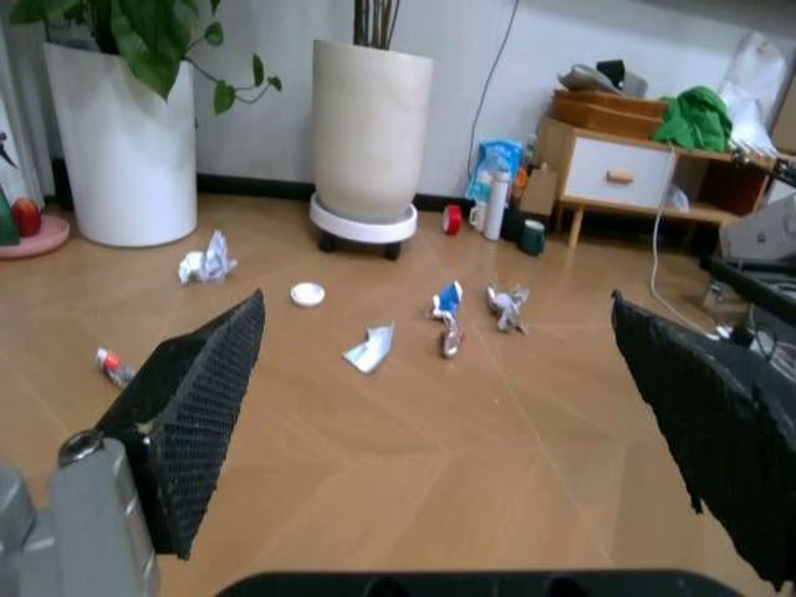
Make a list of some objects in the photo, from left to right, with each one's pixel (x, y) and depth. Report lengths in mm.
1. crumpled plastic wrapper: [110, 363]; 771 mm
2. white plant pot: [129, 152]; 1129 mm
3. crumpled plastic wrapper: [215, 264]; 1129 mm
4. white round lid: [302, 294]; 1116 mm
5. crumpled plastic wrapper: [367, 356]; 945 mm
6. white plant pot: [370, 106]; 1213 mm
7. crumpled plastic wrapper: [447, 302]; 1146 mm
8. red tape roll: [452, 215]; 1670 mm
9. crumpled plastic wrapper: [452, 338]; 1004 mm
10. white bottle: [501, 182]; 1666 mm
11. crumpled plastic wrapper: [509, 305]; 1151 mm
12. wooden cabinet: [597, 171]; 1664 mm
13. green cloth: [698, 118]; 1741 mm

